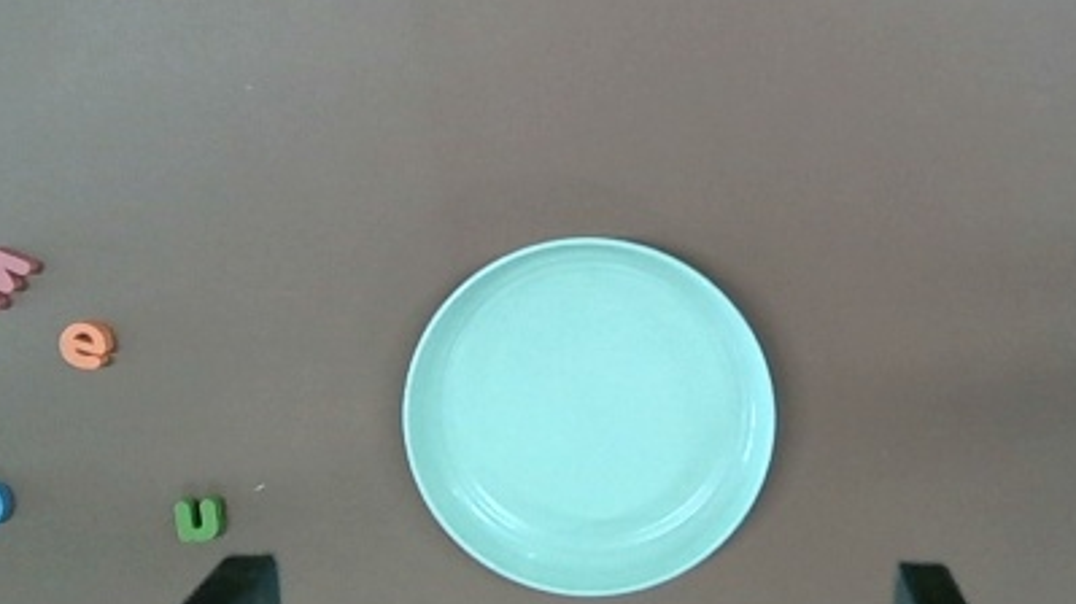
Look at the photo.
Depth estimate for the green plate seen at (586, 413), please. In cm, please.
The green plate seen at (586, 413) sits about 57.4cm away.
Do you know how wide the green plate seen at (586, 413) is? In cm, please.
19.9cm, roughly.
